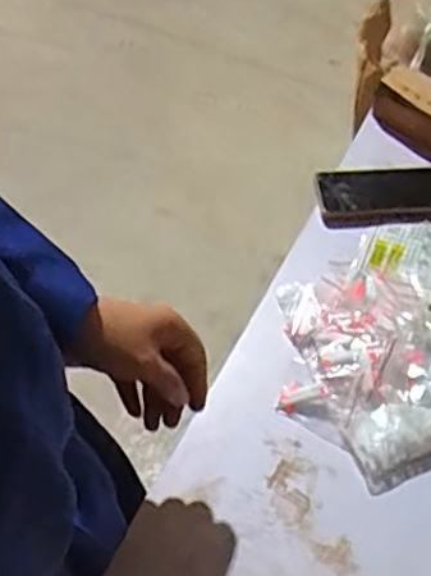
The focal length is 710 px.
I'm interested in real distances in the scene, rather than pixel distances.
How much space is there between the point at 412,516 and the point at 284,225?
4.018 ft

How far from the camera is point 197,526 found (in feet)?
2.00

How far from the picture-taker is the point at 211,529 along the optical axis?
61.0 cm

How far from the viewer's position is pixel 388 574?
576mm

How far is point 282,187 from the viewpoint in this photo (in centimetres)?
187.2

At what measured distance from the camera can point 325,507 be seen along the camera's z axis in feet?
2.02

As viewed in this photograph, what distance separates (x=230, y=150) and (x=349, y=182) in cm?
125.0

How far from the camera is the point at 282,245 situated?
172.6cm

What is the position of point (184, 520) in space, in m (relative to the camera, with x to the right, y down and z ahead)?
(-0.027, 0.203, 0.615)

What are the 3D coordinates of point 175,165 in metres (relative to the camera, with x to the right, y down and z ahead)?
(-0.102, -0.335, 2.089)

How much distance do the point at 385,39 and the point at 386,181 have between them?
3.901ft

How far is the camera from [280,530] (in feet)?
2.00

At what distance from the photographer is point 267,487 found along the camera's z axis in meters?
0.63

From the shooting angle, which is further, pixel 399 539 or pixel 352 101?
pixel 352 101

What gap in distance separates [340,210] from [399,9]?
122.0cm

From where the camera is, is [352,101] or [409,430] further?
[352,101]

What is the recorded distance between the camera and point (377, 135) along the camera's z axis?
37.51 inches

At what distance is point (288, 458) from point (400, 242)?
1.006 ft

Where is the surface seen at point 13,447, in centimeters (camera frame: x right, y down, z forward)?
(-7.9, 6.4, 29.0)

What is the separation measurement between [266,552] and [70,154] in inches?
71.76
